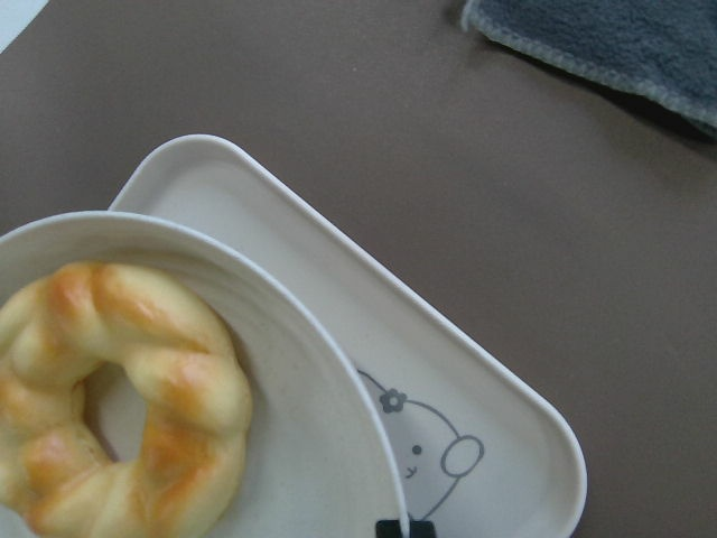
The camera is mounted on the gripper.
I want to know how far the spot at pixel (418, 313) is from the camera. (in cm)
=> That's 20 centimeters.
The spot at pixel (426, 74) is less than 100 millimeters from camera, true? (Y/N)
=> N
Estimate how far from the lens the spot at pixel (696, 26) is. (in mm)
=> Estimated at 181 millimeters.
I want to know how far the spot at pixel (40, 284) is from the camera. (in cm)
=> I'd say 18 centimeters.
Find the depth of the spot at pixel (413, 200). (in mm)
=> 209 millimeters from the camera.
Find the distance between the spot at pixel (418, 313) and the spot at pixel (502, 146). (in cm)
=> Somewhere around 7 centimeters.
